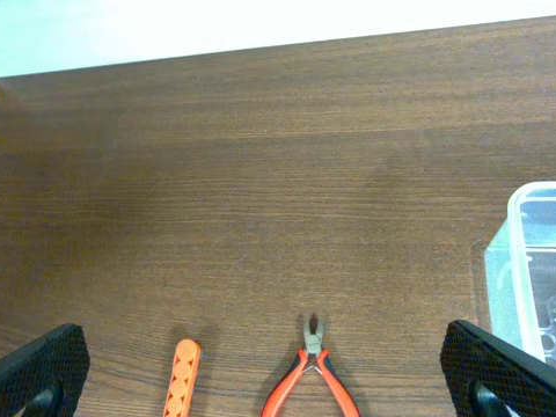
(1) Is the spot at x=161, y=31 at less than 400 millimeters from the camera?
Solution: no
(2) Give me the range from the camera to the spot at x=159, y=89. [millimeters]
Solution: Roughly 502 millimeters from the viewpoint.
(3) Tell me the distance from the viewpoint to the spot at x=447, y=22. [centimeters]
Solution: The camera is 45.3 centimeters from the spot at x=447, y=22.
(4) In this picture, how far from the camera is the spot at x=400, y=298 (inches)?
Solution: It's roughly 13.0 inches from the lens.
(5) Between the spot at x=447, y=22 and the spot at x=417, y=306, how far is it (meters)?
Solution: Around 0.342 meters, point to point.
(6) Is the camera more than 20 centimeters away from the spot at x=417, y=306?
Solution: yes
